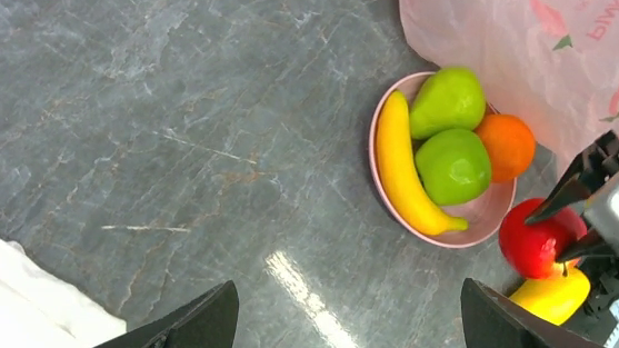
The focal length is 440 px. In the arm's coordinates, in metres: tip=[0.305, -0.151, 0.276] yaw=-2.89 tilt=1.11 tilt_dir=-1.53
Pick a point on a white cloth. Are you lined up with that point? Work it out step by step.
White cloth: at (47, 322)
Spot straight below the gripper: (235, 309)
Gap right in the image ≈ -0.136 m
Gap up in the image ≈ -0.011 m
Image right, in the arm's axes = (cos(yaw), sin(yaw)) = (cos(-2.89), sin(-2.89)) = (-0.969, -0.249)
Image up, in the arm's axes = (-sin(yaw), cos(yaw)) = (0.249, -0.969)
Move = gap right × image right + gap up × image up = -0.136 × (-0.969, -0.249) + (-0.011) × (0.249, -0.969) = (0.129, 0.045) m
New position = tip + move = (0.305, -0.151) + (0.129, 0.045) = (0.434, -0.106) m
Distance to move = √(0.129² + 0.045²) = 0.137 m
Lined up (within 0.02 m)? 0.137 ≥ 0.02, so no
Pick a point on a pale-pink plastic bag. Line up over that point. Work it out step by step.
Pale-pink plastic bag: at (567, 46)
Spot straight below the gripper: (235, 309)
Gap right in the image ≈ 0.289 m
Gap up in the image ≈ 0.254 m
Image right, in the arm's axes = (cos(yaw), sin(yaw)) = (cos(-2.89), sin(-2.89)) = (-0.969, -0.249)
Image up, in the arm's axes = (-sin(yaw), cos(yaw)) = (0.249, -0.969)
Move = gap right × image right + gap up × image up = 0.289 × (-0.969, -0.249) + 0.254 × (0.249, -0.969) = (-0.217, -0.318) m
New position = tip + move = (0.305, -0.151) + (-0.217, -0.318) = (0.088, -0.469) m
Distance to move = √((-0.217)² + (-0.318)²) = 0.385 m
Already lined up (within 0.02 m)? 0.385 ≥ 0.02, so no
